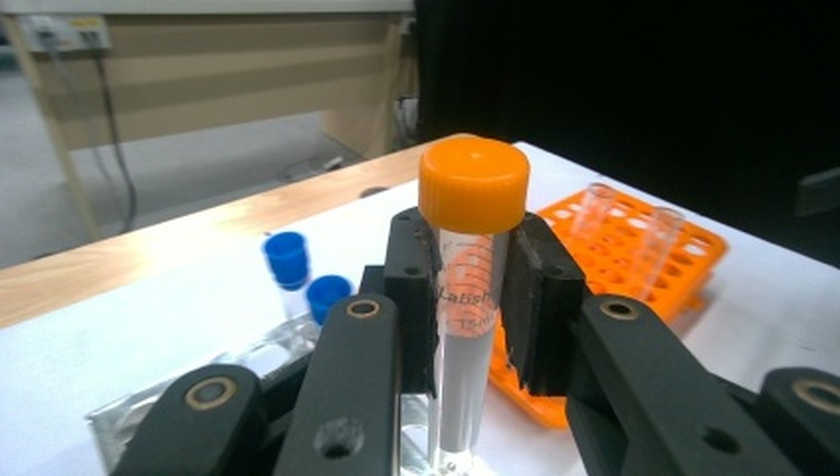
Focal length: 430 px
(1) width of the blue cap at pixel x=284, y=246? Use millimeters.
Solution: 14
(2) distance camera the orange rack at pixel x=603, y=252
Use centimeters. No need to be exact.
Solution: 32
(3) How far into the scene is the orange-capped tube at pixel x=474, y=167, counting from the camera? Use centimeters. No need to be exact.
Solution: 8
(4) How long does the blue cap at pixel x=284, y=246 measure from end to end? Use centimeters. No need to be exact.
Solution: 2
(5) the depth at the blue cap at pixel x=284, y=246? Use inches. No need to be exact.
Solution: 6
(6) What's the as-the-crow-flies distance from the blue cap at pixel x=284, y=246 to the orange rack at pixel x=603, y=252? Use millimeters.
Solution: 247
